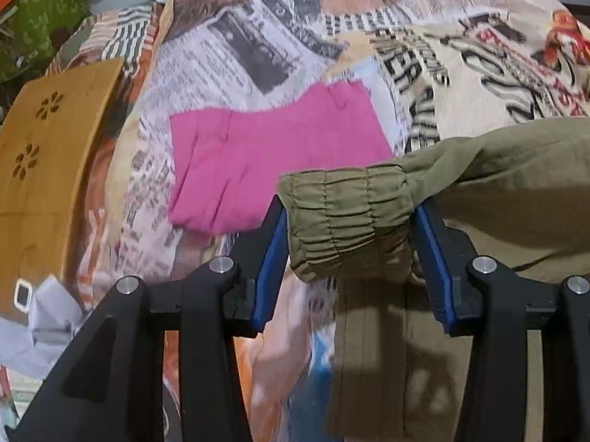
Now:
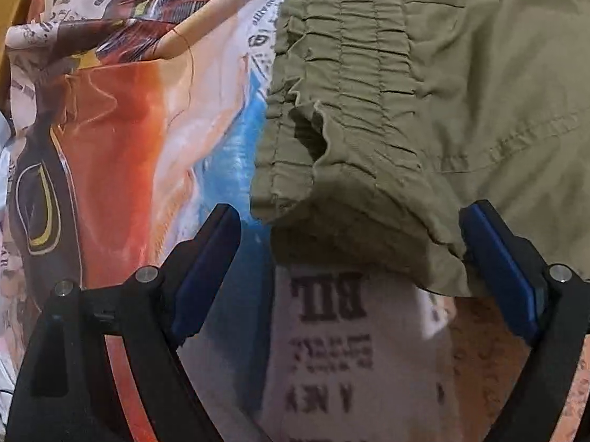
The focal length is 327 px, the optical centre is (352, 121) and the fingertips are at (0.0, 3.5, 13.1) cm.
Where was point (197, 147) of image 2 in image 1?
[280, 386]
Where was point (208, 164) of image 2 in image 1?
[291, 400]
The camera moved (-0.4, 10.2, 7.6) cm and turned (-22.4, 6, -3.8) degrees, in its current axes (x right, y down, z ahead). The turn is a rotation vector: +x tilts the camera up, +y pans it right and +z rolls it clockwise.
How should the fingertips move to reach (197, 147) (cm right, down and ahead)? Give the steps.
In image 1: (280, 386)
Lens distortion: too large to triangulate
Depth: about 16.2 cm
Right of the camera: about -8.3 cm
Down from the camera: about 1.4 cm
Offset = (right, down, depth) - fingertips = (-8.3, 1.4, 16.2) - (0.0, 3.5, 13.1) = (-8.3, -2.1, 3.1) cm
If I closed now, would that point be between the fingertips? no
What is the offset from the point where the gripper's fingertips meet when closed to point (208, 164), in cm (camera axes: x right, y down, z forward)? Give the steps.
In image 1: (291, 400)
Lens distortion: too large to triangulate
Depth: about 15.2 cm
Right of the camera: about -7.2 cm
Down from the camera: about 2.1 cm
Offset = (right, down, depth) - fingertips = (-7.2, 2.1, 15.2) - (0.0, 3.5, 13.1) = (-7.2, -1.4, 2.1) cm
If I closed now, would that point be between the fingertips? no
